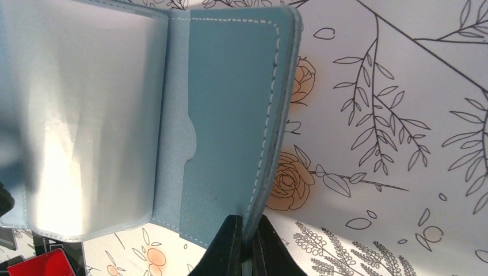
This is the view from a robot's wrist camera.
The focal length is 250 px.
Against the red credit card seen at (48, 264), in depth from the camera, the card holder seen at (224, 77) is closer.
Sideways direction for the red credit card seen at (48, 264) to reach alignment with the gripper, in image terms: right.
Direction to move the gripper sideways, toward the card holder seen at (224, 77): left.
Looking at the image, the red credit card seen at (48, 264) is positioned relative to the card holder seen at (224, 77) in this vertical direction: down.
